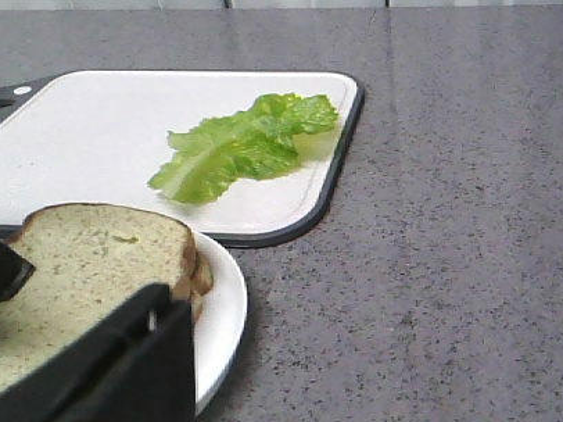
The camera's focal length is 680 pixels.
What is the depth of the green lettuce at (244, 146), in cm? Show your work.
Physical span: about 14.9 cm
Edge pixels: (149, 185), (334, 111)
Apparent span = sqrt((334 - 149)^2 + (185 - 111)^2) = 199 px
Distance = focal length * physical span / apparent span = 680 * 14.9 / 199 = 50.9 cm
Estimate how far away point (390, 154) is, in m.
0.528
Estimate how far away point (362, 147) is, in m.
0.539
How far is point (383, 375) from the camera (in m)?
0.348
